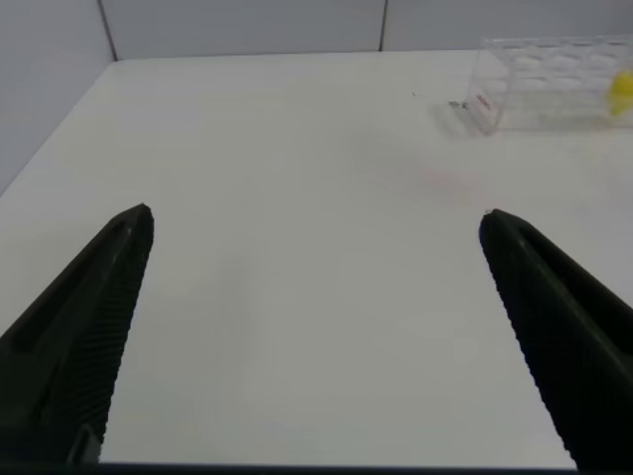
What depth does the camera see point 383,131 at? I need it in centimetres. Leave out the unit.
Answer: 45.2
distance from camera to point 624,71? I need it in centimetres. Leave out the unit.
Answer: 45.5
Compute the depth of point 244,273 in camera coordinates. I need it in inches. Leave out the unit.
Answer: 12.0
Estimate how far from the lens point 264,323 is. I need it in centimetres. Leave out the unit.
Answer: 27.5
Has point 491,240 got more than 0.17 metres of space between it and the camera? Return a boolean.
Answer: False
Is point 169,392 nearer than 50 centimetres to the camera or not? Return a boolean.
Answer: True
